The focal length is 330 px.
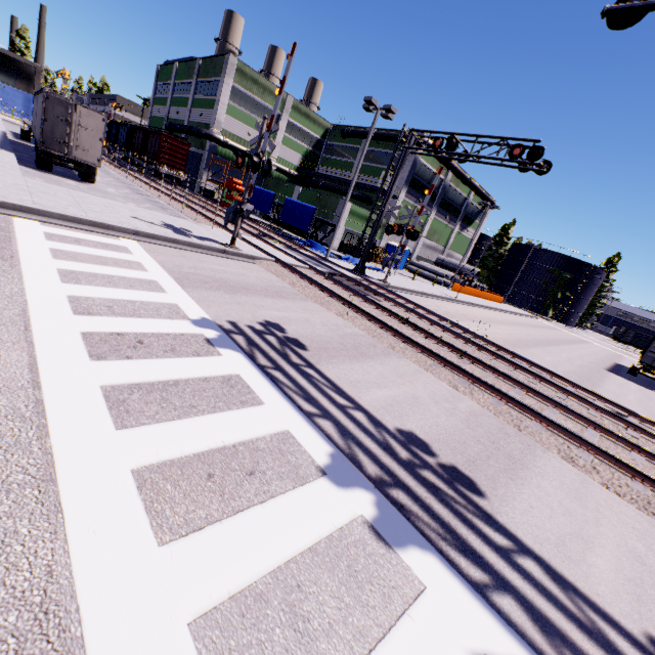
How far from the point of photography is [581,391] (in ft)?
41.5

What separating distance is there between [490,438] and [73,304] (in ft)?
25.7

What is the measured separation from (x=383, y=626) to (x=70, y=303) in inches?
243

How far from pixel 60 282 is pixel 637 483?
11.6 metres

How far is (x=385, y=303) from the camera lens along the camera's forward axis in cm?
1560

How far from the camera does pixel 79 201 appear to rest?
468 inches

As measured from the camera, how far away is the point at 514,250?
233 ft

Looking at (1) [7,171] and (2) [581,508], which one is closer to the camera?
(2) [581,508]

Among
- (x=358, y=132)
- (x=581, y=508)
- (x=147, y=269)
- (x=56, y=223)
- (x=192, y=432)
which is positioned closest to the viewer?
(x=192, y=432)

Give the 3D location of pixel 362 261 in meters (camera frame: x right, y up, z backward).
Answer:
(2.29, 4.29, -21.27)

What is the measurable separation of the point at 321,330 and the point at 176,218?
11.6m

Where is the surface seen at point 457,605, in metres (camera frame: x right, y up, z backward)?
(1.17, -2.49, -2.93)

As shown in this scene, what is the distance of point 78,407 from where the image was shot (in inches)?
137

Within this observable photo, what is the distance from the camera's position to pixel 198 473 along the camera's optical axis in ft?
10.7

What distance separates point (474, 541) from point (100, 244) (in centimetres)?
1060

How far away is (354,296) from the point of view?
14281 mm

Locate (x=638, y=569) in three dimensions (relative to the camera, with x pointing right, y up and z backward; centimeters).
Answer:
(403, -314, -425)

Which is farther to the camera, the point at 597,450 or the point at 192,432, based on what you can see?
the point at 597,450

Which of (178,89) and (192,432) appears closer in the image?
(192,432)

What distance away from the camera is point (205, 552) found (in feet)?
8.54

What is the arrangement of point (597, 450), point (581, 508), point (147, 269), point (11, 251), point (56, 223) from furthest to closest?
point (56, 223) → point (147, 269) → point (597, 450) → point (11, 251) → point (581, 508)

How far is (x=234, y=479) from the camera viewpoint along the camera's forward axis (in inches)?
132

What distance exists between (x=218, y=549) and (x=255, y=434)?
1.49 metres
